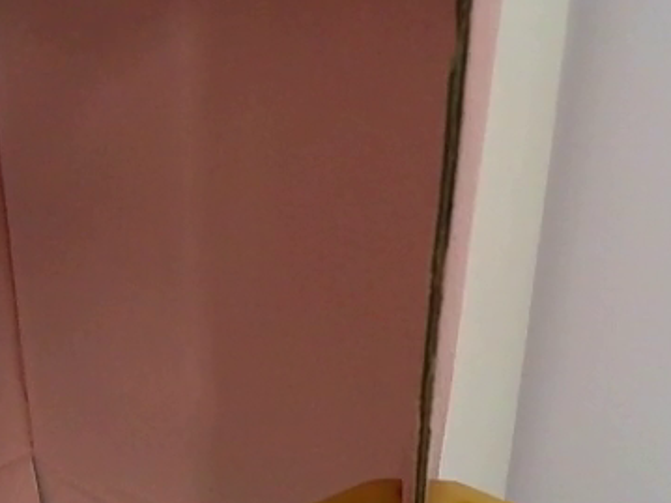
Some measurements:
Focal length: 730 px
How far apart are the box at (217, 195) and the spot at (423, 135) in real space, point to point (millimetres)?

Approx. 31 millimetres

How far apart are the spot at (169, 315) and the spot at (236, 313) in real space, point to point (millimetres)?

Approx. 12 millimetres

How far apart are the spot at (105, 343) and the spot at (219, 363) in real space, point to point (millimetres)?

Approx. 21 millimetres

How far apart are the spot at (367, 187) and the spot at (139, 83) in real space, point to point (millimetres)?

Approx. 34 millimetres

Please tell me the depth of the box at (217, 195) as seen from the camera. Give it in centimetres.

Approx. 9.9 centimetres

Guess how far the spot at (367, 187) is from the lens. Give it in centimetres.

Approx. 8.9 centimetres

